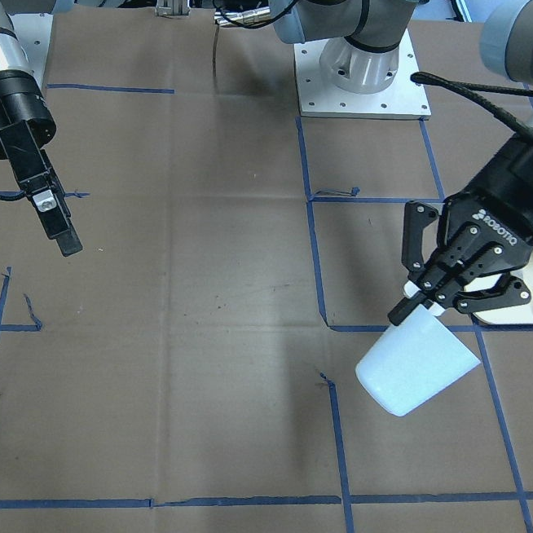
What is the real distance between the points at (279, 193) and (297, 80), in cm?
26.8
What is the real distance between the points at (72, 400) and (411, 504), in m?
0.475
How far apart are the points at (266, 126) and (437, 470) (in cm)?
63.3
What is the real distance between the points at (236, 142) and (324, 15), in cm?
25.8
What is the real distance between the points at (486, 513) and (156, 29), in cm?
101.7
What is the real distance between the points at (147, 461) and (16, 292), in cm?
32.3
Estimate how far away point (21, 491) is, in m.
0.732
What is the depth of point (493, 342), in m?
0.866
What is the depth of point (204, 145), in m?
1.031
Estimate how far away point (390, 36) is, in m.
1.007
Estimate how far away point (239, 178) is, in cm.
99.6
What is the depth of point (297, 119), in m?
1.071
